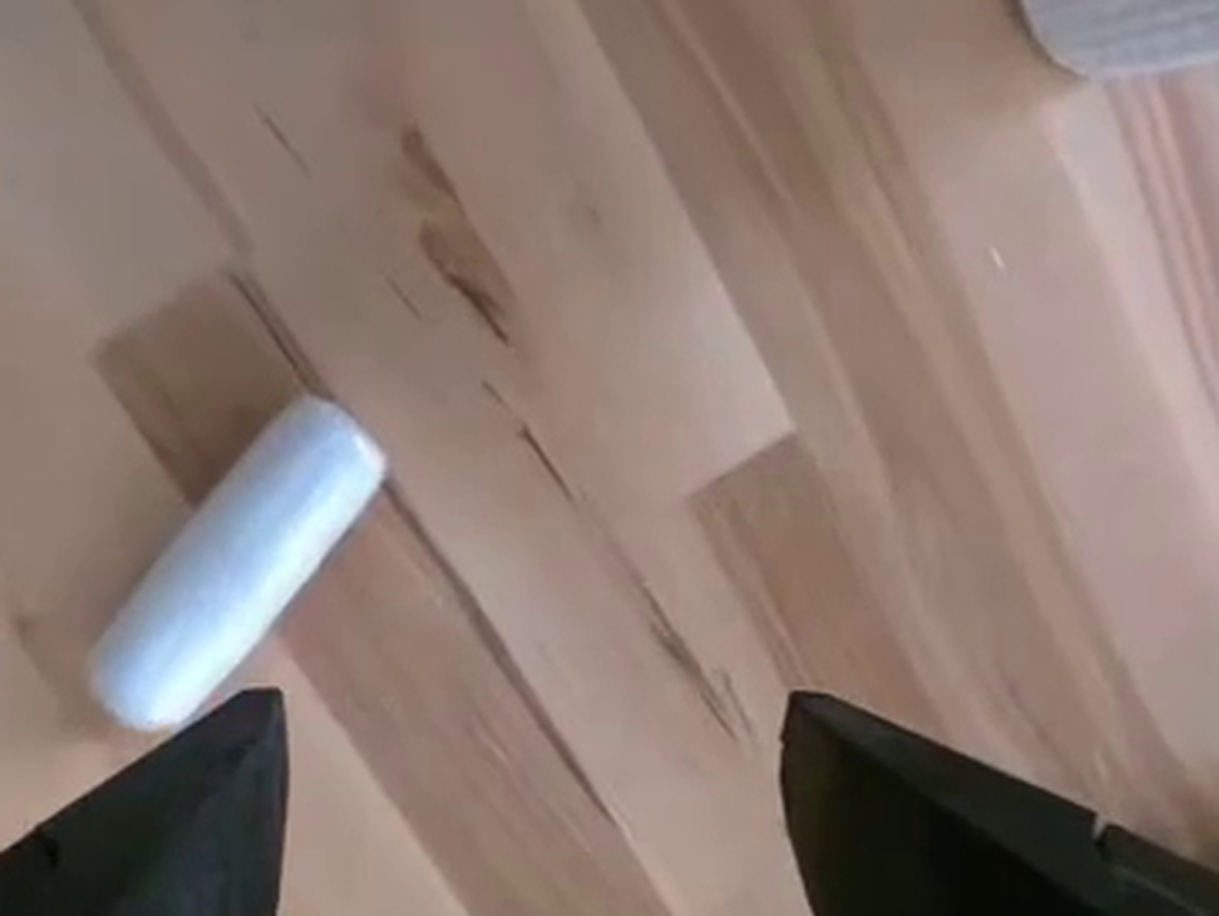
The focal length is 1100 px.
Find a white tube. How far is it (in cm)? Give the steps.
Pixel: (234, 567)
Endpoints: (116, 715), (354, 418)
Size in the image = sqrt((354 - 116)**2 + (715 - 418)**2) = 381 px
Real size ~ 8.1 cm
Distance from the camera = focal length * real size / size in the image = 1100 * 8.1 / 381 = 23.4 cm
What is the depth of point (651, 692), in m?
0.276
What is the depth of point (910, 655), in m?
0.284
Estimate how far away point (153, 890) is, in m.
0.069
